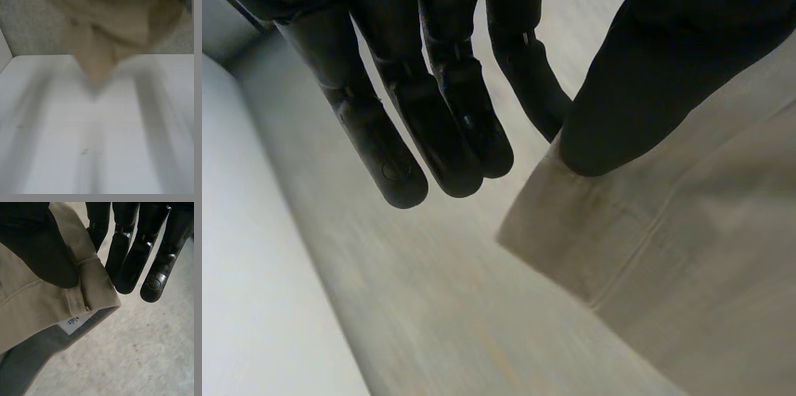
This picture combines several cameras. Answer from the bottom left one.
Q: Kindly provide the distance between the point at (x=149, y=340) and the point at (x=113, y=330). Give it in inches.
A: 7.7 in
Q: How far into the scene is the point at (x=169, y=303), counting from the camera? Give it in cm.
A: 89.1 cm
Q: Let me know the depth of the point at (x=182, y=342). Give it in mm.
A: 827 mm
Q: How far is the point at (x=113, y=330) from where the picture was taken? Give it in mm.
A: 701 mm
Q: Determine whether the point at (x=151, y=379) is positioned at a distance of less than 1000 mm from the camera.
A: yes
